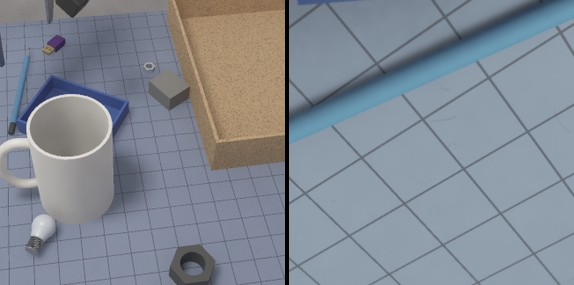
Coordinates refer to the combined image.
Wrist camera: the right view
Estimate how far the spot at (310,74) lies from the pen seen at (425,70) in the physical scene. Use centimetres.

Just about 3.4 centimeters.

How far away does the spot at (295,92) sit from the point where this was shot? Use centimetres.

Close to 17.3 centimeters.

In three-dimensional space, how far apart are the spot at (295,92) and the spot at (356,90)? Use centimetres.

Around 1.9 centimeters.

